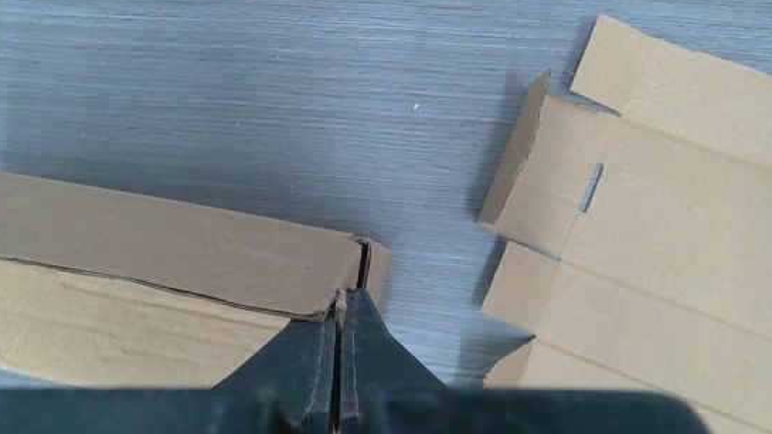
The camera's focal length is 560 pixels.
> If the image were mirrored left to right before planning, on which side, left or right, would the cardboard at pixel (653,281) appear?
Left
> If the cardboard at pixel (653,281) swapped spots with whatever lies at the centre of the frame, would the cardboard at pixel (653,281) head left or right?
Left
